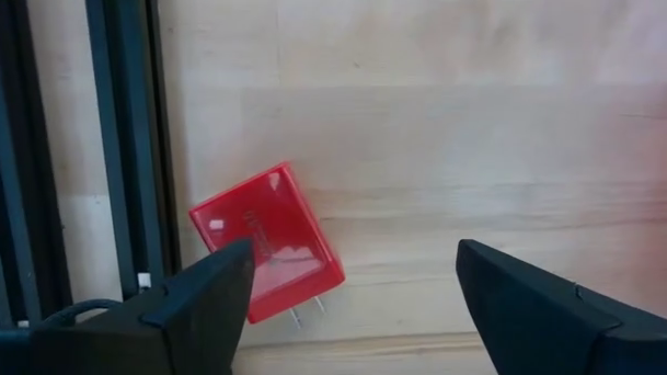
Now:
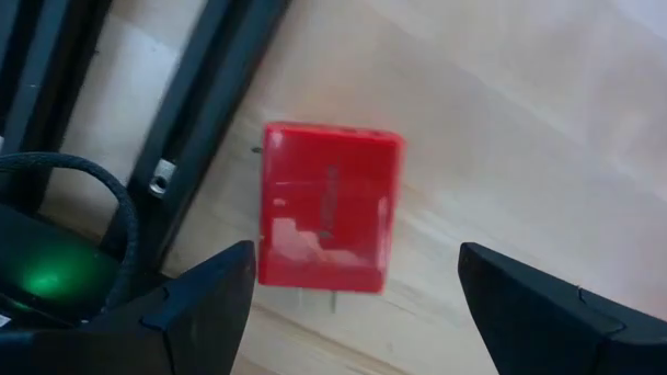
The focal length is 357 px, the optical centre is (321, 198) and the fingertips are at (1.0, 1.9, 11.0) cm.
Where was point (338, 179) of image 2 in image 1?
[257, 216]
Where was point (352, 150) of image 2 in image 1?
[253, 192]
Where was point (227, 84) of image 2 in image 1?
[150, 194]
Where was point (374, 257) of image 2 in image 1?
[321, 255]
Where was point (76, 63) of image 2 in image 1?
[52, 243]
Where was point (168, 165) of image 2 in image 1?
[144, 275]
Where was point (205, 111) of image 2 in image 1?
[147, 222]
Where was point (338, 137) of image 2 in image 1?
[239, 189]
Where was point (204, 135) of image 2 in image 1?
[155, 239]
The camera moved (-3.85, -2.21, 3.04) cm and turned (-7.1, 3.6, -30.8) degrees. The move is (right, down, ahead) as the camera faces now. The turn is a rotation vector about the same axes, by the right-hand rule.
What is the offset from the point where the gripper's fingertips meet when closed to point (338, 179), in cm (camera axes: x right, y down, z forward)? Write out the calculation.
Same point in image 1: (257, 216)
Lens distortion: small
With the camera's turn undone = (257, 216) rotated by (7.1, -3.6, 30.8) degrees = (246, 132)
Parallax in x = 246 − 338 = -92 px
Pixels from centre = 246 − 321 = -75 px
Depth = (focal length × move right − pixels from centre × move ahead) / parallax = (357 × (-3.85) − (-75) × 3.04) / (-92) = (-1374.45 − (-228)) / (-92) = -1146.45 / (-92) = 12.5 cm
Right of the camera = (x − centre x) × depth / focal length = (338 − 321) × 12.5 / 357 = 0.6 cm
Down from the camera = (y − centre y) × depth / focal length = (179 − 198) × 12.5 / 357 = -0.7 cm
Offset = (right, down, depth) − fingertips = (0.6, -0.7, 12.5) − (1.0, 1.9, 11.0) = (-0.4, -2.6, 1.5) cm
Between the fingers? no
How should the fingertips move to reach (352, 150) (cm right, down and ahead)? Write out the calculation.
Same point in image 1: (253, 192)
Lens distortion: small
With the camera's turn undone = (253, 192) rotated by (7.1, -3.6, 30.8) degrees = (254, 108)
Parallax in x = 254 − 352 = -98 px
Pixels from centre = 254 − 321 = -67 px
Depth = (focal length × move right − pixels from centre × move ahead) / parallax = (357 × (-3.85) − (-67) × 3.04) / (-98) = (-1374.45 − (-203.68)) / (-98) = -1170.77 / (-98) = 11.9 cm
Right of the camera = (x − centre x) × depth / focal length = (352 − 321) × 11.9 / 357 = 1.0 cm
Down from the camera = (y − centre y) × depth / focal length = (150 − 198) × 11.9 / 357 = -1.6 cm
Offset = (right, down, depth) − fingertips = (1.0, -1.6, 11.9) − (1.0, 1.9, 11.0) = (0.0, -3.5, 0.9) cm
Between the fingers? no
